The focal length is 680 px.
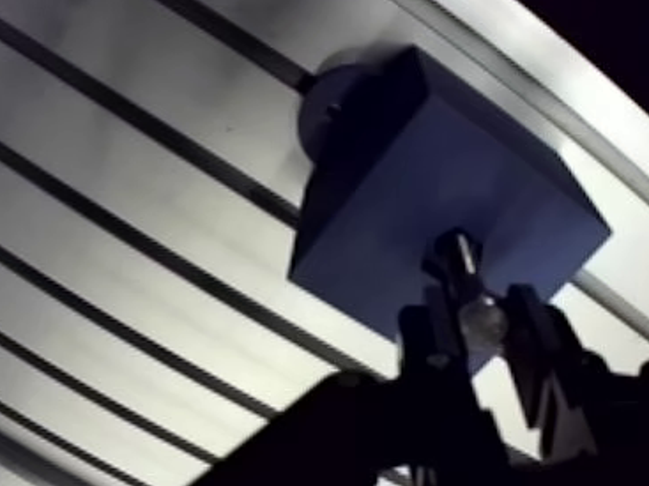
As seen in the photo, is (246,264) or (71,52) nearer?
(71,52)

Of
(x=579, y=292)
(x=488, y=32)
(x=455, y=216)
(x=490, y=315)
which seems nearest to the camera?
(x=490, y=315)

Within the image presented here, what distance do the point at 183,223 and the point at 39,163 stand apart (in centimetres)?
7.0

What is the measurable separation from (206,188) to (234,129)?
29 millimetres

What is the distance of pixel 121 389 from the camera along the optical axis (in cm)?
33.5

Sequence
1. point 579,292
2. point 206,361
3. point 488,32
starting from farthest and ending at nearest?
point 206,361 > point 579,292 > point 488,32

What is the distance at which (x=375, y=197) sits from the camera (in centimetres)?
19.9

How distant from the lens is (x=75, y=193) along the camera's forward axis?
29.0 cm

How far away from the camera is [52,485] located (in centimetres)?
36.5

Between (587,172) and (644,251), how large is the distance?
0.166 feet

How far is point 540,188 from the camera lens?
0.20 meters

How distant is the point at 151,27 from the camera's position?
24.7 centimetres

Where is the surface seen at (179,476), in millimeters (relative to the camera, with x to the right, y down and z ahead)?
(-83, 132, 364)

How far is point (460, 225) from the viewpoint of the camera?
202 mm

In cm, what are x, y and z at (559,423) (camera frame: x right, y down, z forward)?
(4.7, 3.7, 12.8)

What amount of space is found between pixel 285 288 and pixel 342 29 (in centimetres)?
11.7

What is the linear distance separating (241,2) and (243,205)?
0.277 ft

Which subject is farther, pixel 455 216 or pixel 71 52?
pixel 71 52

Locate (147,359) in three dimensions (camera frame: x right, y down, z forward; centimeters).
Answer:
(-8.7, 5.7, 32.4)

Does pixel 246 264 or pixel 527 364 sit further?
pixel 246 264

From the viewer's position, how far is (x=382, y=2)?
238mm

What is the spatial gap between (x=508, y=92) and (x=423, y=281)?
0.297 feet

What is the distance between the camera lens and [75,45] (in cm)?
25.1
